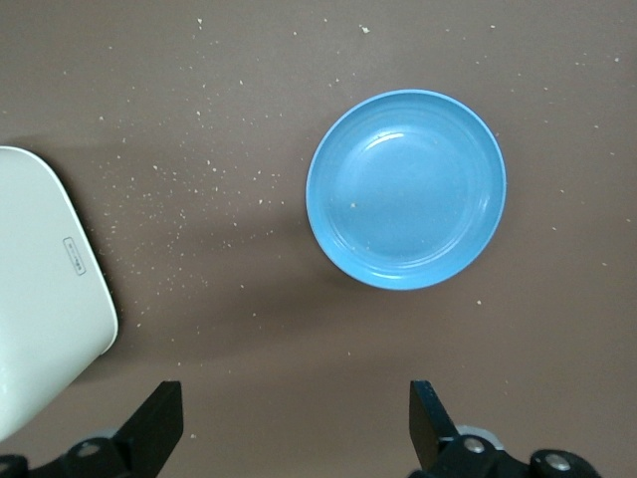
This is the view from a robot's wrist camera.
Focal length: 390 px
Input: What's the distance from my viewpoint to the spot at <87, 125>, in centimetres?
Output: I'd estimate 37.6 centimetres.
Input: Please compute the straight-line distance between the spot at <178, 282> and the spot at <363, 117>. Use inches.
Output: Around 10.3 inches.
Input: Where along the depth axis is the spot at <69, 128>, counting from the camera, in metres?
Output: It's roughly 0.376 metres from the lens.
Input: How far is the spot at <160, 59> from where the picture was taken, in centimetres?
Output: I'd say 36.3 centimetres.
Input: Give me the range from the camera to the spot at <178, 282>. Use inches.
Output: Looks like 16.5 inches.
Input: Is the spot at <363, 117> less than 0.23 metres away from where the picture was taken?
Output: nope
